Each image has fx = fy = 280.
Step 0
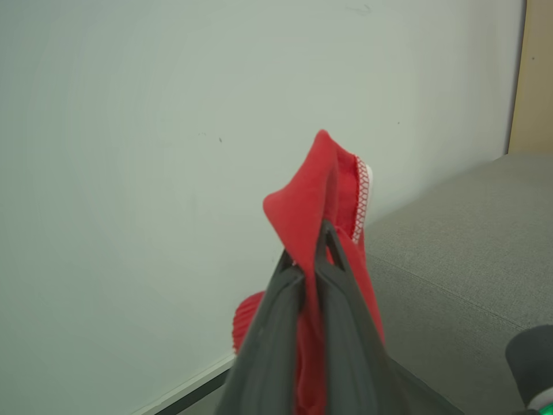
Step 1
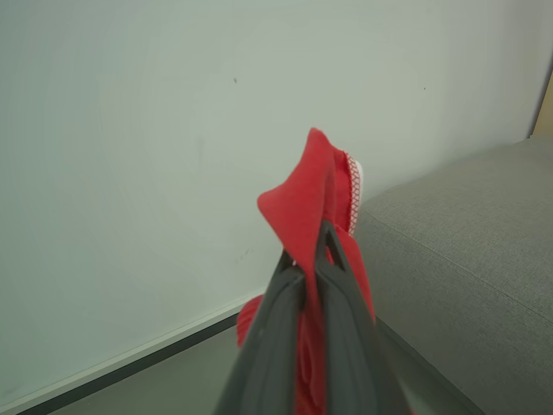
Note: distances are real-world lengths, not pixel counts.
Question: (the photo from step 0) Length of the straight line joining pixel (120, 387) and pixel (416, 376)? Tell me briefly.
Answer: roughly 61.1cm

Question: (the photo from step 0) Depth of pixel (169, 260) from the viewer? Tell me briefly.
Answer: I'd say 58.1cm.

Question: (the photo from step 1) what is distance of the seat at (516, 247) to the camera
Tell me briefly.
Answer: Around 41.6cm.

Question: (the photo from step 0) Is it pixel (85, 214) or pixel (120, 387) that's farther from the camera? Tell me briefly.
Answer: Pixel (120, 387) is more distant.

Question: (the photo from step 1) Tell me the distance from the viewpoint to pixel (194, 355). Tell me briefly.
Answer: Roughly 67.3cm.

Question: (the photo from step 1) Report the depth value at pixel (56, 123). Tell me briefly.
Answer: Roughly 43.7cm from the viewpoint.

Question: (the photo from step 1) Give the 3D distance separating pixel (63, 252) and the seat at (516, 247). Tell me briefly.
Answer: I get 77.2cm.

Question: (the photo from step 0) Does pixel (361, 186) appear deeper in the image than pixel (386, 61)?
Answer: no

